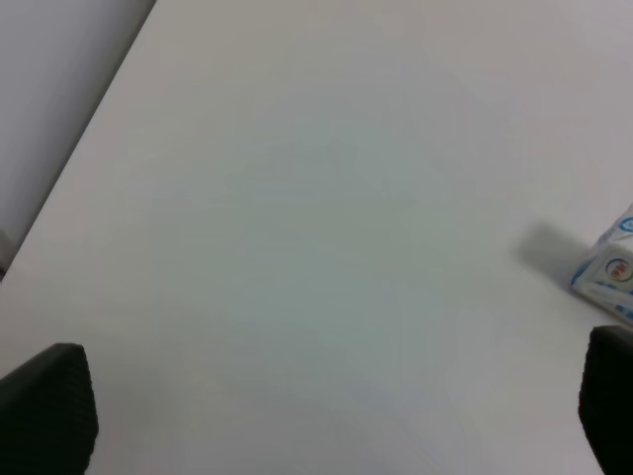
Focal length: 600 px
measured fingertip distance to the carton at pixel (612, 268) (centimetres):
30.0
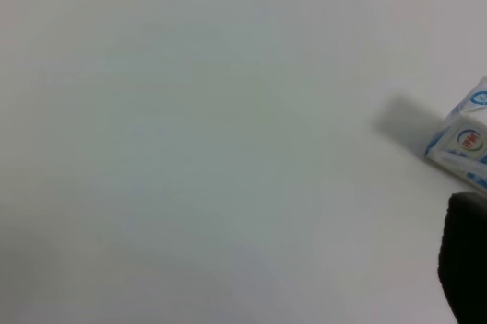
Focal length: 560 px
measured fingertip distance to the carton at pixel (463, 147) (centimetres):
30.7
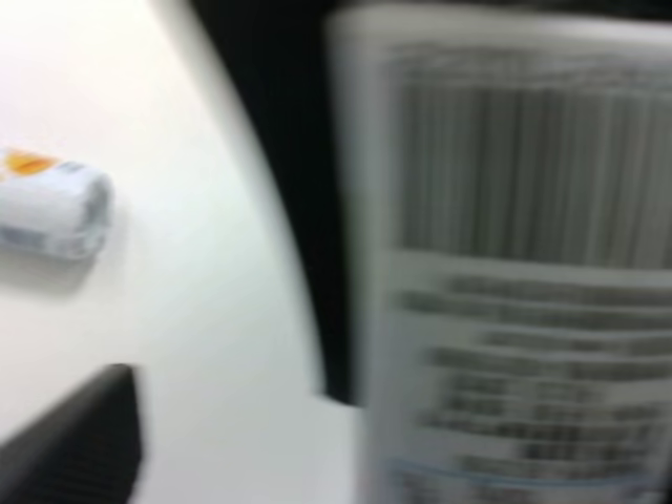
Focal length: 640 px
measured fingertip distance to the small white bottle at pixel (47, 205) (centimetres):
23.1
